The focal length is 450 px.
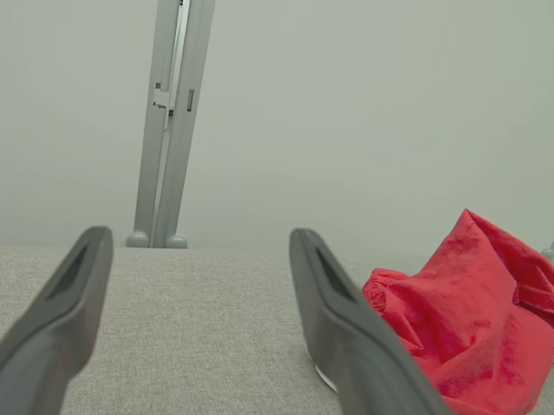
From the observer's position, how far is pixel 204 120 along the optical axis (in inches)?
28.86

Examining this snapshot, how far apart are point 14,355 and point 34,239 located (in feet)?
2.397

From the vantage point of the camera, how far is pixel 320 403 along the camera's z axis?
30.9cm

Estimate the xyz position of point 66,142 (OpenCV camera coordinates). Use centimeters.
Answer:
(-33.1, -10.5, 66.0)

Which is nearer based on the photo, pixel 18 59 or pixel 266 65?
pixel 18 59

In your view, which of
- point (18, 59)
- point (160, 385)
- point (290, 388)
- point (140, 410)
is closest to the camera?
point (140, 410)

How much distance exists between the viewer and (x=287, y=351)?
0.353 metres

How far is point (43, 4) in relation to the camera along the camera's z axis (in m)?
0.576

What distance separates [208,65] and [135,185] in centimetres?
23.1

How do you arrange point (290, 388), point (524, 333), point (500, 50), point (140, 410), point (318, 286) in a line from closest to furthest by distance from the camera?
point (318, 286) → point (140, 410) → point (290, 388) → point (524, 333) → point (500, 50)

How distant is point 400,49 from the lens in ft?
2.710

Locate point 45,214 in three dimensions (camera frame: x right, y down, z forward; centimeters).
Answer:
(-38.4, 1.1, 68.8)

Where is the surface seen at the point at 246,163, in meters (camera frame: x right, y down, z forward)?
(-0.056, -0.078, 0.794)

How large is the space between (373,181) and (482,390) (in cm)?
61.1

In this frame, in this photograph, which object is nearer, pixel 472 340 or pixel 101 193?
pixel 472 340

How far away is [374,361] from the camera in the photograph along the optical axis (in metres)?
0.076

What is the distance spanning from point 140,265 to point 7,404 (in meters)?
0.385

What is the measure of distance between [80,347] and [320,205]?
0.824m

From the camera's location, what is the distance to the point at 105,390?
0.871 ft

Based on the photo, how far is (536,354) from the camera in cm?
36.4

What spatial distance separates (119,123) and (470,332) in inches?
22.12

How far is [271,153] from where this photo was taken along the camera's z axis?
806 mm
